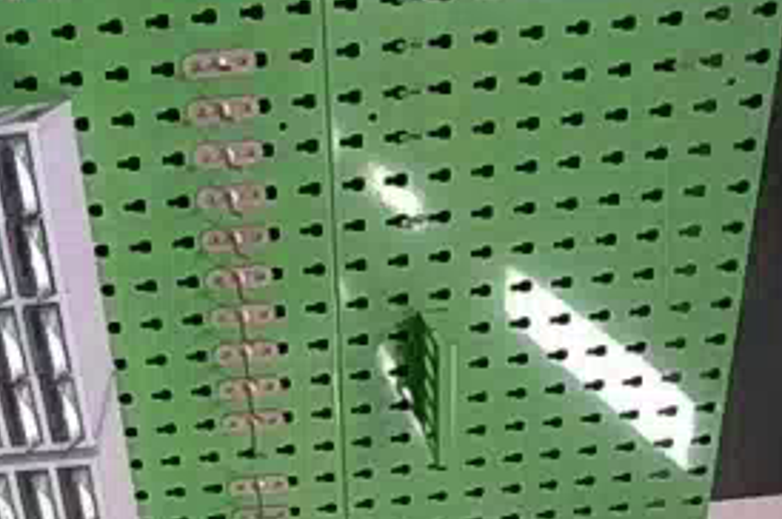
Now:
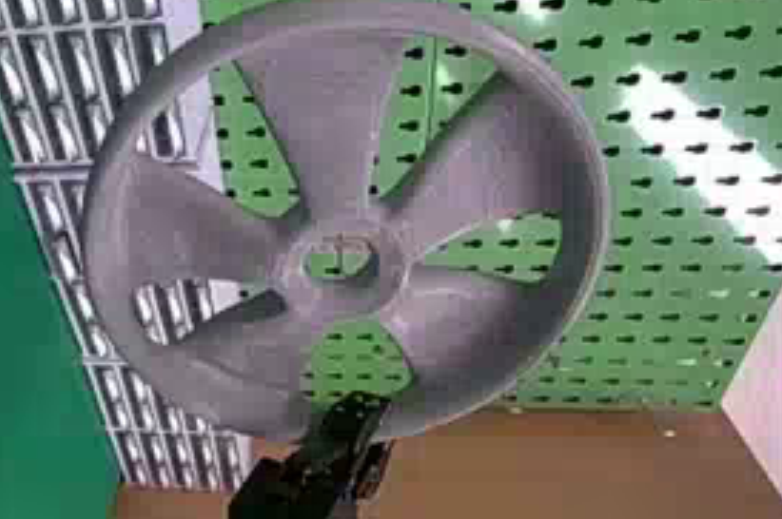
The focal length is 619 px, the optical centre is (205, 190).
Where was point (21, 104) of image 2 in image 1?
out of view
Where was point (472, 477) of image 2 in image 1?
out of view
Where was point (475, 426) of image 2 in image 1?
out of view
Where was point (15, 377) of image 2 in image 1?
out of view
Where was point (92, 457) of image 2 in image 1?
out of view
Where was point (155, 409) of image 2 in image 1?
out of view
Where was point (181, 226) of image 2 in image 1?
out of view
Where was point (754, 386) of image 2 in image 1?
out of view
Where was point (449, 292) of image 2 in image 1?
out of view
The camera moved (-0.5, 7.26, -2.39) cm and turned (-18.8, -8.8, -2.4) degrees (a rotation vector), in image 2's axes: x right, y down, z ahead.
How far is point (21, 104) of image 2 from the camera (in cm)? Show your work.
In image 1: out of view, so can't triangulate
Estimated depth ≈ 68.1 cm
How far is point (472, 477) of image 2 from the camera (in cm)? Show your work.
In image 1: out of view, so can't triangulate
Estimated depth ≈ 100.3 cm
